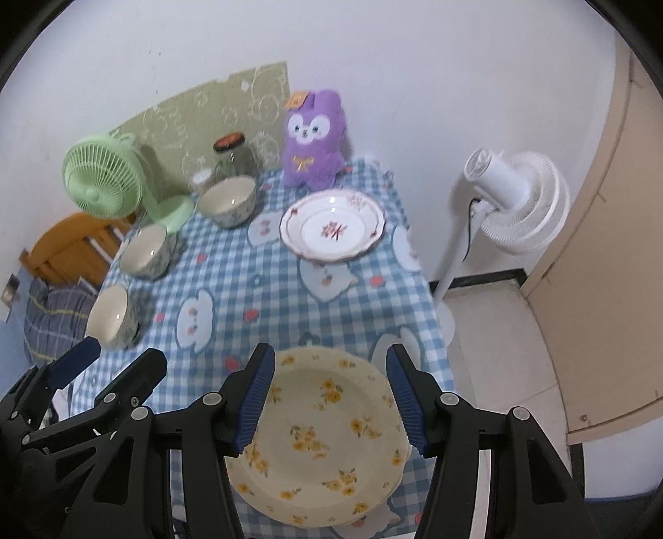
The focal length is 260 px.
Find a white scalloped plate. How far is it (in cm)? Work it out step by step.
Location: (332, 225)
Opposite edges: (281, 236), (384, 215)
Apparent size = sqrt((384 - 281)^2 + (236 - 215)^2) = 105 px
True size ≈ 17.6 cm
Distance = focal length * true size / apparent size = 260 * 17.6 / 105 = 43.6 cm
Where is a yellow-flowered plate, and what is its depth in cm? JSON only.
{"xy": [327, 453], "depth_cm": 23.0}
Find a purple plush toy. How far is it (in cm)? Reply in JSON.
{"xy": [314, 159], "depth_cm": 46.6}
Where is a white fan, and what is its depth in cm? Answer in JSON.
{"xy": [521, 210], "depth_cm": 45.9}
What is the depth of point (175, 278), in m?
0.430
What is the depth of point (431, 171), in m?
0.629
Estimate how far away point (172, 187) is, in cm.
57.9
